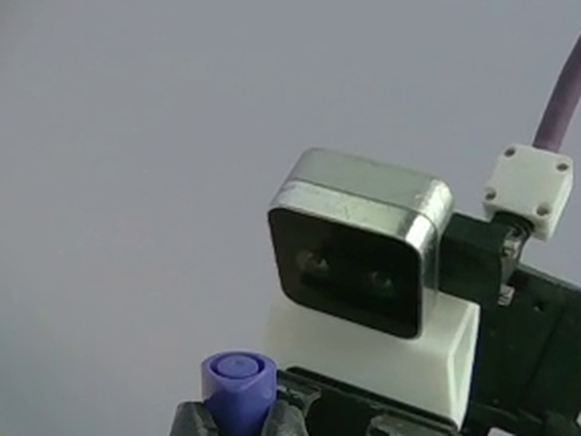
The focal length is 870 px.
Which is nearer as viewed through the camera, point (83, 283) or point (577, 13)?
point (577, 13)

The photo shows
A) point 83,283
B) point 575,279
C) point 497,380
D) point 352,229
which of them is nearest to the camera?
point 352,229

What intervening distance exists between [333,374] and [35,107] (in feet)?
2.037

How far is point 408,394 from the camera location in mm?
230

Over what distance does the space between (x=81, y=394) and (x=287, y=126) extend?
0.295 m

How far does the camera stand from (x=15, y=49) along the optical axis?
0.801m

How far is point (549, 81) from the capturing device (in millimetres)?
661

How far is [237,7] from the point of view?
0.739m

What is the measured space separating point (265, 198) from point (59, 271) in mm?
202

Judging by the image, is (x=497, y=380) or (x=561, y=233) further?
(x=561, y=233)

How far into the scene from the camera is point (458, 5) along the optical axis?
0.685 metres

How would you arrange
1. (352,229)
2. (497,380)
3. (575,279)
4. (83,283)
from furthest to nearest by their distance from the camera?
1. (83,283)
2. (575,279)
3. (497,380)
4. (352,229)

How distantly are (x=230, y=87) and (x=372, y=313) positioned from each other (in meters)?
0.529

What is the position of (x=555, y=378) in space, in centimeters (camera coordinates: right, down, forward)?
(8.7, 5.3, 28.9)

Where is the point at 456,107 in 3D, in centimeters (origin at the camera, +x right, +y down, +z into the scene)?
(12.5, -8.1, 67.9)

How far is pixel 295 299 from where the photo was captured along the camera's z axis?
0.779 ft

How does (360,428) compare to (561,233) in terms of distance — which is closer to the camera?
(360,428)

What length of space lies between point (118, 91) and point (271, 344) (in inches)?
22.12

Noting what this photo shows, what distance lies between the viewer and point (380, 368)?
231mm

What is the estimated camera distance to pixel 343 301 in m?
0.229

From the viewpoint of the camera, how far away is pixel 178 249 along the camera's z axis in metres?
0.738

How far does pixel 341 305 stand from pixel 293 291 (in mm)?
14

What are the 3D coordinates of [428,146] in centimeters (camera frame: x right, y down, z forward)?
(10.4, -5.3, 68.3)
